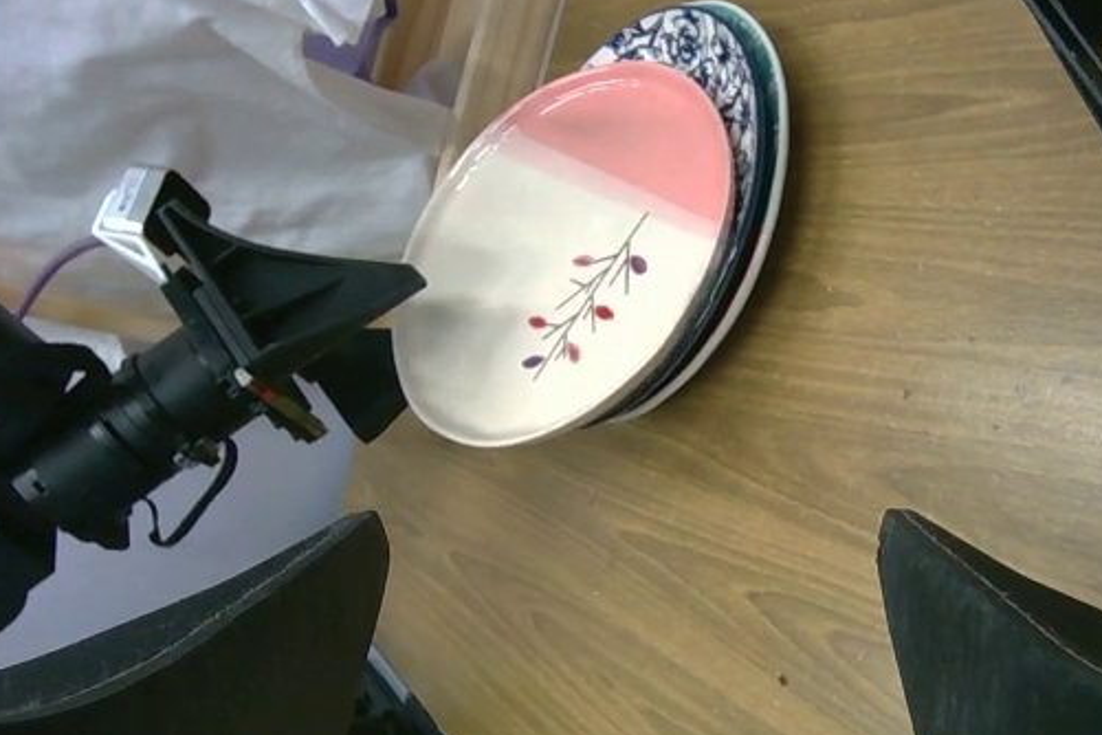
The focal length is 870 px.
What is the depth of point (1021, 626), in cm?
9.2
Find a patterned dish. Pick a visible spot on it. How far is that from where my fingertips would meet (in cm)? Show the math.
Where the fingertips would meet: at (628, 532), depth ≈ 14.9 cm
Patterned dish: at (566, 247), depth ≈ 44.3 cm
Forward = object depth - fingertip depth = 44.3 - 14.9 = 29.4 cm
Right of the fingertips ≈ -4.4 cm
Down from the fingertips ≈ -10.7 cm
Total distance = √(forward² + right² + down²) = √(29.4² + (-4.4)² + (-10.7)²) = 31.6 cm
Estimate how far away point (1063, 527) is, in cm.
26.8
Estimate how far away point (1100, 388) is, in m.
0.266
